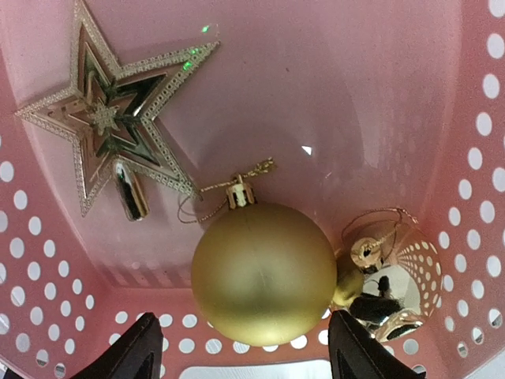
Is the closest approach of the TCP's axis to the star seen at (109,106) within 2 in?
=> no
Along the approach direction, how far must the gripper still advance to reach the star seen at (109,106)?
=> That'd be 3.5 cm.
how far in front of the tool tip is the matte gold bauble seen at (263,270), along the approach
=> Around 0.6 cm forward.
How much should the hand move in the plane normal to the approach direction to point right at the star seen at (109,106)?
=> Go 5.1 cm left and 7.6 cm up.
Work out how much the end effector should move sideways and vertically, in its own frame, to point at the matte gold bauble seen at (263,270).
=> Shift 0.6 cm right and 2.6 cm up.
